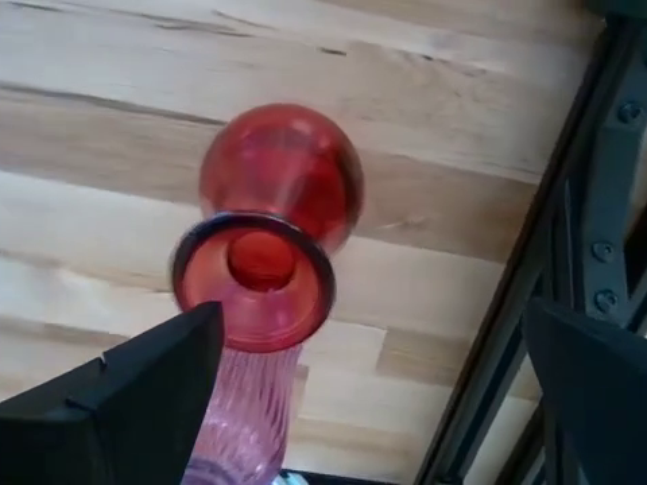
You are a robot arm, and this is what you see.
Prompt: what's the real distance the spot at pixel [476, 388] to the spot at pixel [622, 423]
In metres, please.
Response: They're about 0.183 m apart.

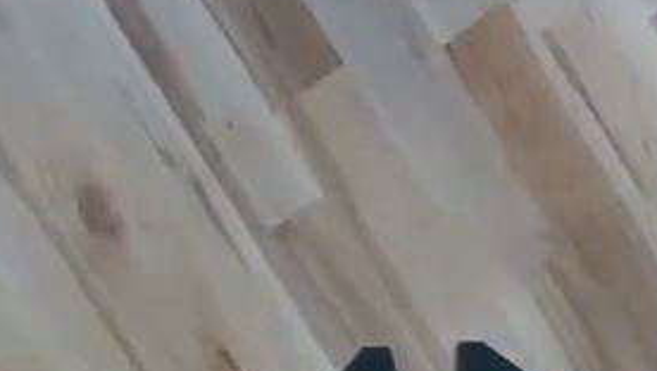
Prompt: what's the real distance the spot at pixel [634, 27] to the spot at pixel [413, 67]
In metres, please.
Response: They're about 0.108 m apart.

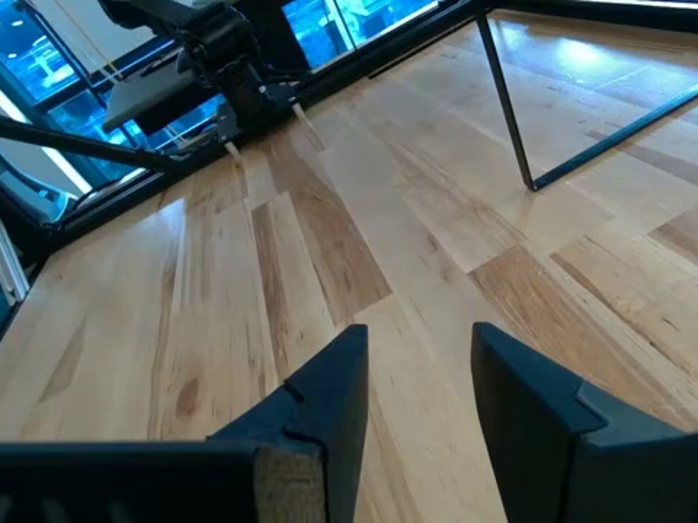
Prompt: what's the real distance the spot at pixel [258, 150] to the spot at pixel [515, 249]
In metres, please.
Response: They're about 0.441 m apart.

